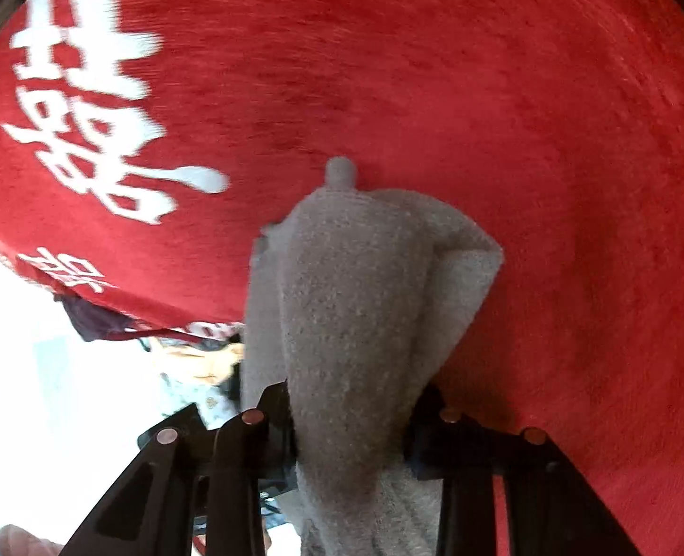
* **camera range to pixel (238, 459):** 64 mm
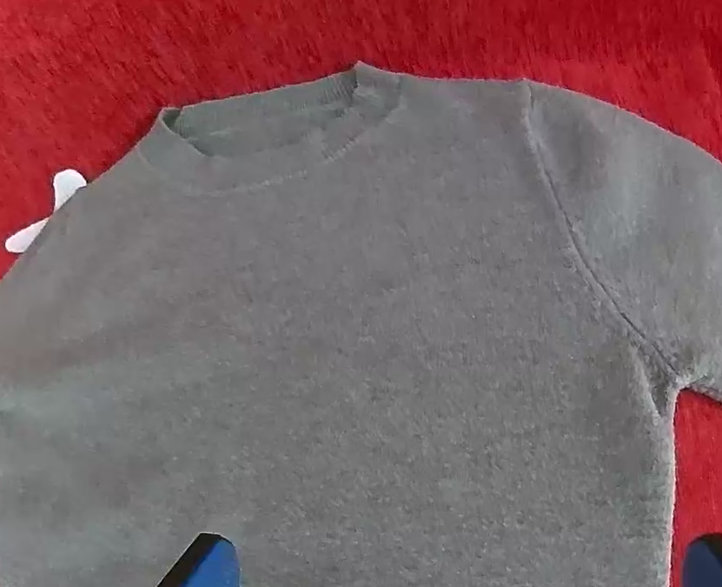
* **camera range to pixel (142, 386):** 283 mm
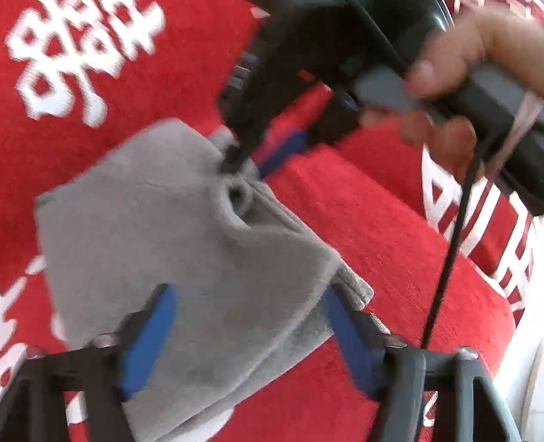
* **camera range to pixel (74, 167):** 257 mm
